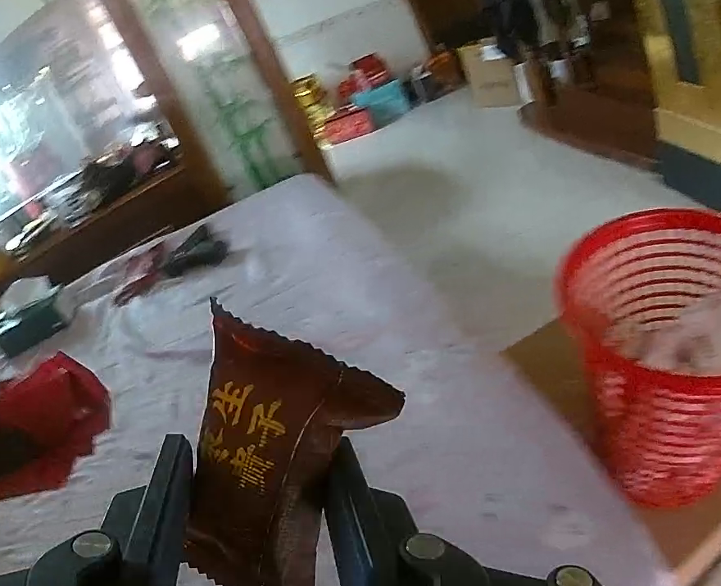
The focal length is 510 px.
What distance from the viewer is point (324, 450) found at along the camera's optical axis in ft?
0.318

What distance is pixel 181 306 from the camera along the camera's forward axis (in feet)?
2.041

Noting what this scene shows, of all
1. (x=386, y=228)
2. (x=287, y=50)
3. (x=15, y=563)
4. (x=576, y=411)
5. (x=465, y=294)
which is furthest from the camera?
(x=287, y=50)

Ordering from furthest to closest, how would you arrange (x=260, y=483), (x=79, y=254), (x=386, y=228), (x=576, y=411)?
(x=386, y=228) → (x=79, y=254) → (x=576, y=411) → (x=260, y=483)

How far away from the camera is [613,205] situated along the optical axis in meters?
1.931

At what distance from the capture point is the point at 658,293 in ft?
1.283

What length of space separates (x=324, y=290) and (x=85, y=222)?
0.756m

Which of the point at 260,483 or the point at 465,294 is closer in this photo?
the point at 260,483

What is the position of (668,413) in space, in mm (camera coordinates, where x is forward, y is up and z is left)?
(265, -69, -197)

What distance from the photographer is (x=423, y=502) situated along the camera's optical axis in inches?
10.37

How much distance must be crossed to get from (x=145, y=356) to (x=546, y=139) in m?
2.736

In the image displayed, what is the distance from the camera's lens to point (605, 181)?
6.930ft

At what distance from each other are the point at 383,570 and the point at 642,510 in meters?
0.391

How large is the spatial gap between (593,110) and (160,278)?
2526 mm

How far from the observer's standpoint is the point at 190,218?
3.599 ft

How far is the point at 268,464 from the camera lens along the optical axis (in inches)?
3.59

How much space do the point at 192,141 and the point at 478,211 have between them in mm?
1543

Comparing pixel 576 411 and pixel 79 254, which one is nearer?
pixel 576 411

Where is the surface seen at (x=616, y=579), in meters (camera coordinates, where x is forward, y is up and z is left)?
(0.185, -0.126, -0.128)

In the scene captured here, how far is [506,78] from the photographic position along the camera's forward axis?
322.4 centimetres

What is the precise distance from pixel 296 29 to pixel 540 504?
4.637 meters

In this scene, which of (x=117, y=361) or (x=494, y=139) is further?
(x=494, y=139)

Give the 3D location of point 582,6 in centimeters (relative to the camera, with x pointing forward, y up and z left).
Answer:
(272.6, 186.3, -157.4)
